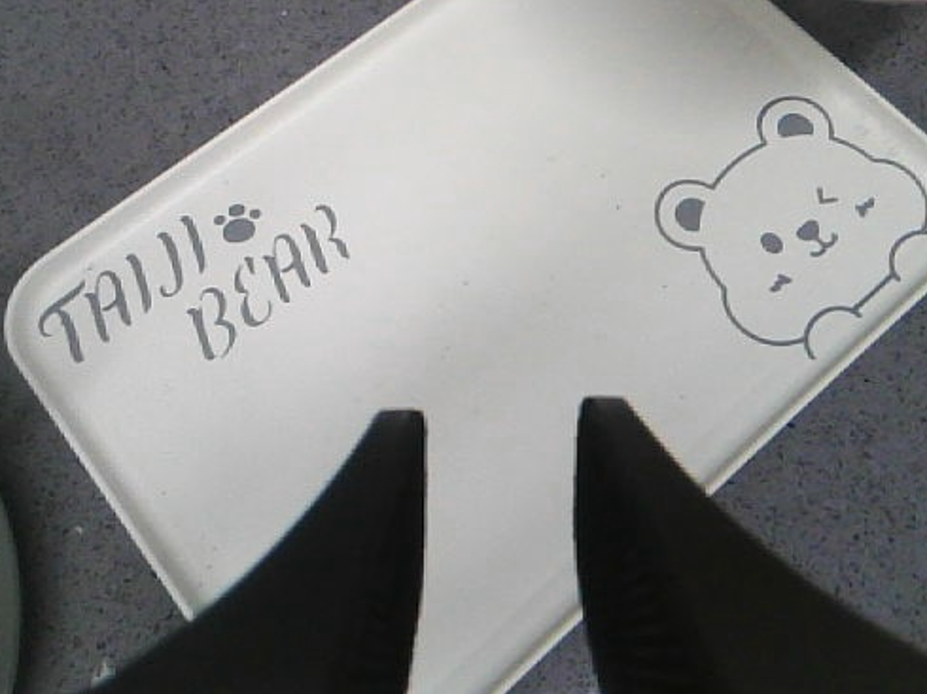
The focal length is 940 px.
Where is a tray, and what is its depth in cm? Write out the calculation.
Pixel: (585, 174)
Opposite edges: (163, 578), (769, 5)
Apparent span = √((769 - 163)² + (578 - 5)²) = 834 px
Physical span ≈ 38.0 cm
Distance from the camera = focal length · physical span / apparent span = 940 · 38.0 / 834 = 42.8 cm
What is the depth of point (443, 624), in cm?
37.0
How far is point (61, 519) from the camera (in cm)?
39.2
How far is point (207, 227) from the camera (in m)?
0.438
